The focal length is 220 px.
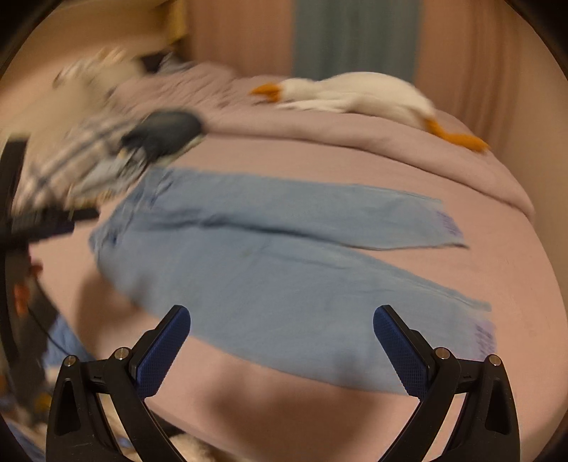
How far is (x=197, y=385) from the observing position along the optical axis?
15.8 centimetres

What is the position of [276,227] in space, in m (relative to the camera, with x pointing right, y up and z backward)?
(-0.010, 0.018, -0.273)

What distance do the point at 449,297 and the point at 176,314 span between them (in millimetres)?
302

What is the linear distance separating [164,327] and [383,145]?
53.2 cm

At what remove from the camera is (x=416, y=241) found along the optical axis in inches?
11.17

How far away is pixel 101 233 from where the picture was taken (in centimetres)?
25.5

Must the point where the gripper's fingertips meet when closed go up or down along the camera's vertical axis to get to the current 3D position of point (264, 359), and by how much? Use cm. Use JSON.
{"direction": "down", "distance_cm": 7.1}

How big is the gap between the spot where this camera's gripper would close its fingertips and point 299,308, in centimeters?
9.1

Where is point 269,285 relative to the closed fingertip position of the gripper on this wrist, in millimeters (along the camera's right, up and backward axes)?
(-16, -9, -100)

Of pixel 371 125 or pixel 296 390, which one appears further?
pixel 371 125

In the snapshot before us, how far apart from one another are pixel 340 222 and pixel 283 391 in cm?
21.8

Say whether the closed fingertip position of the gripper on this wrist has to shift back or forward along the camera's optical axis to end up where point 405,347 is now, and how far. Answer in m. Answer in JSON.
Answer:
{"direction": "back", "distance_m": 0.057}

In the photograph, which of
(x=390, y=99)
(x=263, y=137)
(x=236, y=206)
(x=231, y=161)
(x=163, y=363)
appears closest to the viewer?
(x=163, y=363)

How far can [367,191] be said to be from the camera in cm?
34.4

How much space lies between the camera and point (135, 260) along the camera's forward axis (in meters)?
0.23

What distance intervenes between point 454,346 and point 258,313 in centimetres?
23.6

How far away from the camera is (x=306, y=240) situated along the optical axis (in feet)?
0.88

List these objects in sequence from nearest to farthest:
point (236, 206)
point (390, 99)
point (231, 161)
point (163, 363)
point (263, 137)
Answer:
point (163, 363) < point (236, 206) < point (231, 161) < point (263, 137) < point (390, 99)

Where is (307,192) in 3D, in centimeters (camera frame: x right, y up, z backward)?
(3.6, 7.4, -32.5)

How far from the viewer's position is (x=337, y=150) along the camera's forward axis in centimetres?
43.7

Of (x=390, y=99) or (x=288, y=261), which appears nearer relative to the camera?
(x=288, y=261)

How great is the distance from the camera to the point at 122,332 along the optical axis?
177 millimetres

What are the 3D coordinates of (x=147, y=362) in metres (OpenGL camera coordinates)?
(-0.050, -0.045, -0.061)

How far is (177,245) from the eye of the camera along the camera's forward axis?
0.25 metres

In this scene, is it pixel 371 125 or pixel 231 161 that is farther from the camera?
pixel 371 125

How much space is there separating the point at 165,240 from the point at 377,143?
0.47 m

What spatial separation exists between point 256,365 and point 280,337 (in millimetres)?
35
